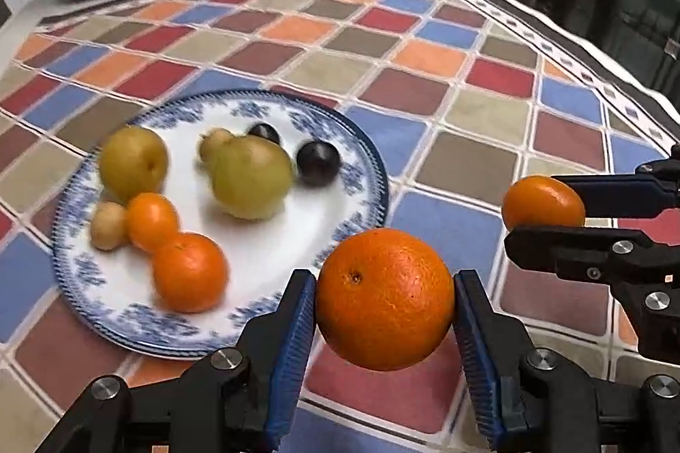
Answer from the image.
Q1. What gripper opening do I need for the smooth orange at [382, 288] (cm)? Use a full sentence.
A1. The width of the smooth orange at [382, 288] is 3.6 cm.

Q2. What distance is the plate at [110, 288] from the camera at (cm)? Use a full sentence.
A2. The camera sees the plate at [110, 288] at a depth of 18.3 cm.

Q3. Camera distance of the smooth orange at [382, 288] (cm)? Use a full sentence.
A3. Seen from the camera, the smooth orange at [382, 288] lies at a depth of 10.0 cm.

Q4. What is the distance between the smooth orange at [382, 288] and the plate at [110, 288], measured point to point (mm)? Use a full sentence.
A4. The Euclidean distance from the smooth orange at [382, 288] to the plate at [110, 288] measures 171 mm.

